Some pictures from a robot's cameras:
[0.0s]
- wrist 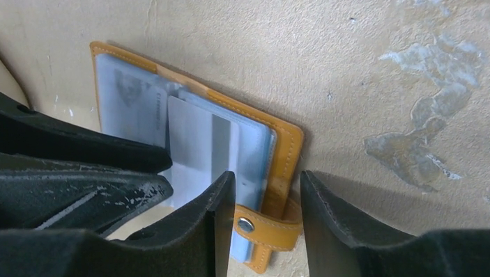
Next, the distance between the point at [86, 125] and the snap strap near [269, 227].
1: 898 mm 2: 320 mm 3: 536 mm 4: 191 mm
4

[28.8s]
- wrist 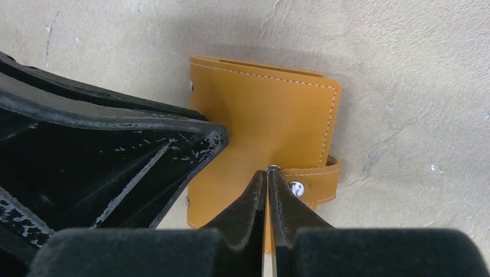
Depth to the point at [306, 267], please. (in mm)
31 mm

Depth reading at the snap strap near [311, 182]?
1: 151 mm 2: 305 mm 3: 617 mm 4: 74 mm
1

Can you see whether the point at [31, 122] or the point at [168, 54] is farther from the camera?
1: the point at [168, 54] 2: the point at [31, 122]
1

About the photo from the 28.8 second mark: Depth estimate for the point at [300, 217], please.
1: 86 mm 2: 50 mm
1

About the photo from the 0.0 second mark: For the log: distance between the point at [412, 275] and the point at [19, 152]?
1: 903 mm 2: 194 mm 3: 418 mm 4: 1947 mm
2

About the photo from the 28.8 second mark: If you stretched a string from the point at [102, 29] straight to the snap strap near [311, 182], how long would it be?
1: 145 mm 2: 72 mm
1

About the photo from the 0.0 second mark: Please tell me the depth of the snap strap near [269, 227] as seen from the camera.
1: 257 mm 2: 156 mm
2

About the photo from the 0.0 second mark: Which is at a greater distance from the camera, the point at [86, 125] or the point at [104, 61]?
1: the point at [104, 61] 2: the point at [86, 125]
2

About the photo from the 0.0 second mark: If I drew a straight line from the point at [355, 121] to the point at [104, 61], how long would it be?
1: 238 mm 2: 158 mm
2

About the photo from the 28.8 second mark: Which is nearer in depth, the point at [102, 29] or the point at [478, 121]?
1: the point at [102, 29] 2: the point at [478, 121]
2

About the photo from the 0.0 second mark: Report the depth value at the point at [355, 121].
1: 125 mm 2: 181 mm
1

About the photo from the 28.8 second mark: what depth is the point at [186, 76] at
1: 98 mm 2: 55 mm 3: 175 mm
3

